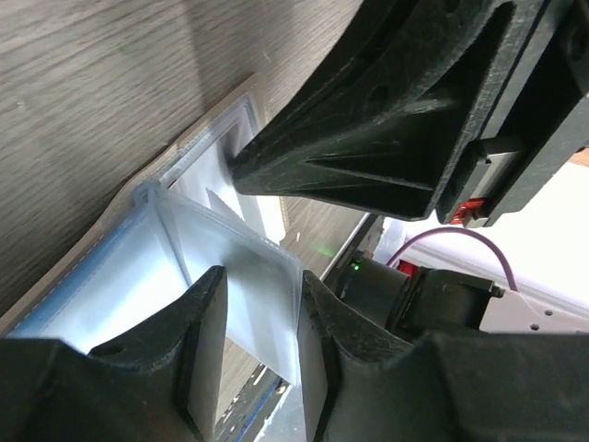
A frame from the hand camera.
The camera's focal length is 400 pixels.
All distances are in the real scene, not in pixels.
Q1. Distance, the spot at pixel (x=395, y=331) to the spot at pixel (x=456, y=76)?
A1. 31.6 cm

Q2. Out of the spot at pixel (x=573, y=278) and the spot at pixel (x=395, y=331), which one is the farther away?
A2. the spot at pixel (x=573, y=278)

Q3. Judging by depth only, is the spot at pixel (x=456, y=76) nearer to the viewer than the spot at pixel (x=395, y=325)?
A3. yes

